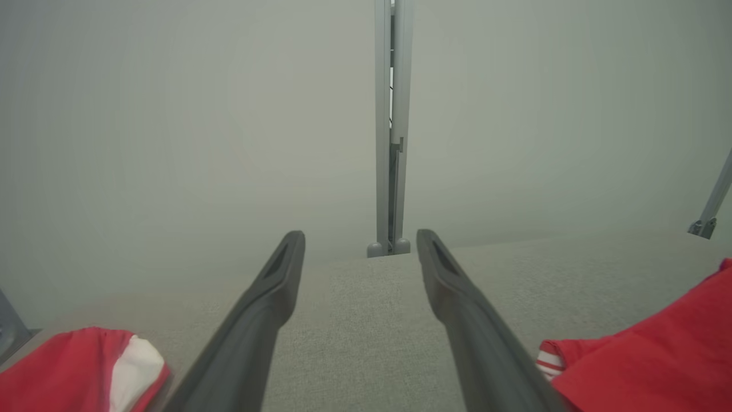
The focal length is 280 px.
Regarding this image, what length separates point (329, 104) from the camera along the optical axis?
0.578 m

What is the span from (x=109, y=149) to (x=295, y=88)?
385 mm

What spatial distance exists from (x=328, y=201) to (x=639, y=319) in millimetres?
538

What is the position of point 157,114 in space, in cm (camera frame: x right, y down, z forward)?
(-39.5, -16.0, 53.5)

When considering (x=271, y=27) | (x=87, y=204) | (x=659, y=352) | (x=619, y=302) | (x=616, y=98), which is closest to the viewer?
(x=659, y=352)

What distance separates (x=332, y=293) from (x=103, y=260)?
0.618 meters

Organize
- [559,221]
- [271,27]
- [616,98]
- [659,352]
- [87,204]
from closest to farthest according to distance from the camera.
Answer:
1. [659,352]
2. [271,27]
3. [87,204]
4. [616,98]
5. [559,221]

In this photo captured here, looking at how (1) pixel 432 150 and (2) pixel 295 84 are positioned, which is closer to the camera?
(2) pixel 295 84

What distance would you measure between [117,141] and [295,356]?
566 millimetres

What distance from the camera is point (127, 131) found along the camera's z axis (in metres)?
0.537

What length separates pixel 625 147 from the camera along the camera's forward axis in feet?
2.323

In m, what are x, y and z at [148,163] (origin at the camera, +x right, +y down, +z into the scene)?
(-0.435, -0.070, 0.564)

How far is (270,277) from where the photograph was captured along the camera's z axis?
0.260 feet

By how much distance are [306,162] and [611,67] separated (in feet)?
2.394

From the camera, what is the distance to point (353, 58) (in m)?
0.553

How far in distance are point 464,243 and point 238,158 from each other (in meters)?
0.598

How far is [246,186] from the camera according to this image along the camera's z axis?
2.011 ft

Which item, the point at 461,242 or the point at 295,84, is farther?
the point at 461,242

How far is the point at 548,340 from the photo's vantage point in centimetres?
24.0

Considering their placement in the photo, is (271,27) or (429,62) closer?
(271,27)

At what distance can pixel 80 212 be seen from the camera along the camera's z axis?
0.577 m

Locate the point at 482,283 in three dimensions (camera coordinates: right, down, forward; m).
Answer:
(0.147, 0.106, 0.349)

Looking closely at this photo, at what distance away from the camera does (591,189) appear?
2.443 feet
